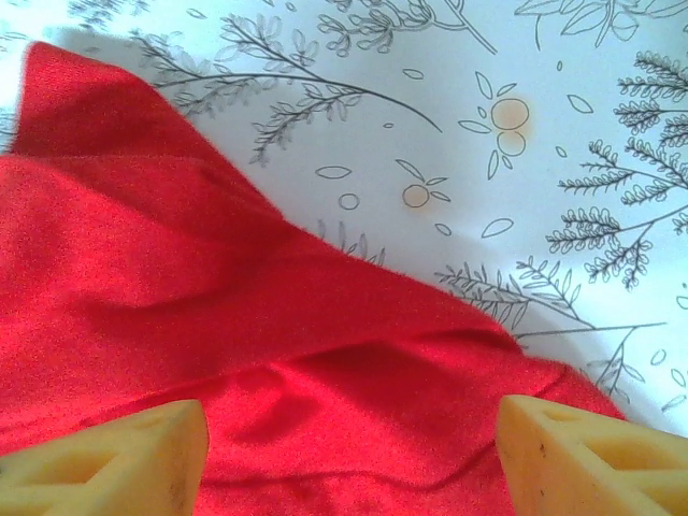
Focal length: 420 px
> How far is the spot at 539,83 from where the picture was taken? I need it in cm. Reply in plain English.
That's 14.2 cm.
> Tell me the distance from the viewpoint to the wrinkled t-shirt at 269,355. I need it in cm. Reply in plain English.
Somewhere near 11.7 cm.
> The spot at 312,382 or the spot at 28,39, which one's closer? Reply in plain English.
Looks like the spot at 312,382.
